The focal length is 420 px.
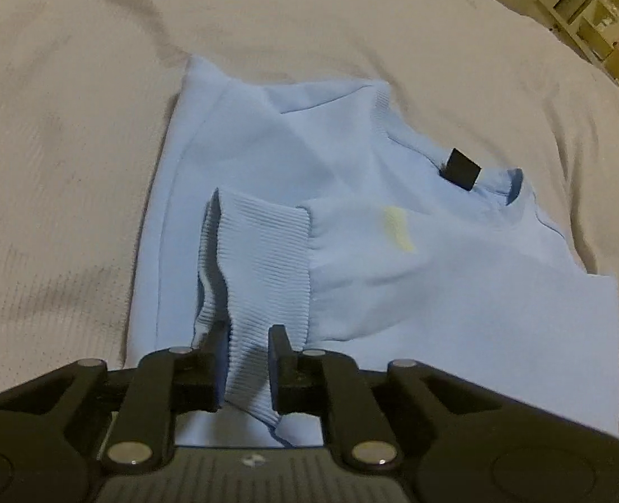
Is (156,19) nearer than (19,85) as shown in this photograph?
No

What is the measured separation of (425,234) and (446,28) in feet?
1.335

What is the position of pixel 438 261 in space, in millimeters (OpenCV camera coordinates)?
(74, 6, 229)

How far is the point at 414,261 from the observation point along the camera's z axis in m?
0.215

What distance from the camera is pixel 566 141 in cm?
47.6

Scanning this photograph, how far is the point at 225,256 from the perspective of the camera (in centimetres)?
16.3

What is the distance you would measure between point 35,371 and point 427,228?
0.208m

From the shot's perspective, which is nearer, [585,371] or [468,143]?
[585,371]

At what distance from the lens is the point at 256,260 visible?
169 millimetres

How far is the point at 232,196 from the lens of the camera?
173 millimetres

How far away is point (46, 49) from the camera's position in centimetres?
17.4

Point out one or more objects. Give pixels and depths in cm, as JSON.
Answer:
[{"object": "light blue sweatshirt", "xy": [372, 210], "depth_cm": 21.4}, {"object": "black neck label", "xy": [461, 167], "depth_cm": 30.4}]

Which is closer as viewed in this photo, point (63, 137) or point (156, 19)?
point (63, 137)

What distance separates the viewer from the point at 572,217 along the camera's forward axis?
0.415 meters

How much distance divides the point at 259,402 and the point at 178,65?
18.7 cm

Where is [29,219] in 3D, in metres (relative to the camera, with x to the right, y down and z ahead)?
(-0.112, -0.012, 0.139)

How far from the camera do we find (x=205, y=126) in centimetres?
19.4

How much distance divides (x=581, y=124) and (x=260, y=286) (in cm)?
60.0
